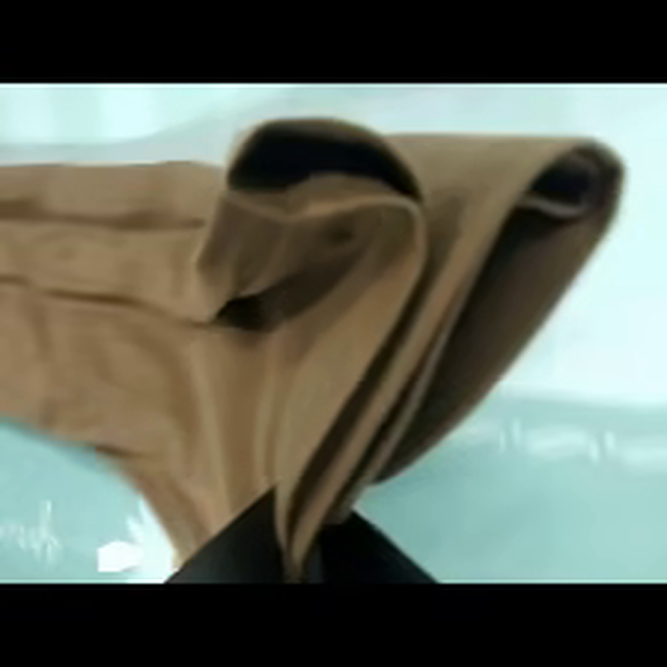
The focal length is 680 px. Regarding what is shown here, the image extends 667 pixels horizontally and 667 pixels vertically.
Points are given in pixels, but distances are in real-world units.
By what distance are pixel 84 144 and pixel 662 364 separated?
1.017ft

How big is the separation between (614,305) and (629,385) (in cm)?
3.2

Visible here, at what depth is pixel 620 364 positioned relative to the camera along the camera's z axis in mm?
260

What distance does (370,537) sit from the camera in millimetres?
153

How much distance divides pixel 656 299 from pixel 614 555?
4.18 inches

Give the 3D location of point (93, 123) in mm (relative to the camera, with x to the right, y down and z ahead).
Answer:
(-108, -136, 375)

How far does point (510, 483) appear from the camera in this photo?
29.7cm

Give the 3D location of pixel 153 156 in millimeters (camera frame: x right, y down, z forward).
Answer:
(-71, -112, 356)

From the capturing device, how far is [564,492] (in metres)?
0.285

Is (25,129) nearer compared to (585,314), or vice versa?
(585,314)

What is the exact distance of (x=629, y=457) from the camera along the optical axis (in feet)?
0.879

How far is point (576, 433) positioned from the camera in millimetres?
277

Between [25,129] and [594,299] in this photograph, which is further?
[25,129]

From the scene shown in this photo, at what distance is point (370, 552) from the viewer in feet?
0.472

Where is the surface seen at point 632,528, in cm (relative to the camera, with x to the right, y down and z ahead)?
(13.7, 6.3, 27.3)

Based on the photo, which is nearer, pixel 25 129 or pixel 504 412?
pixel 504 412

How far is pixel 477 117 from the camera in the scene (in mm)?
263

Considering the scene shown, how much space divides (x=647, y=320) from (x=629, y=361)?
1.7cm

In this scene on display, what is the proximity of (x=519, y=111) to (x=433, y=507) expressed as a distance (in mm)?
174

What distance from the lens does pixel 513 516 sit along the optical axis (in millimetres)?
300

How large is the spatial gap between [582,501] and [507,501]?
0.031 m
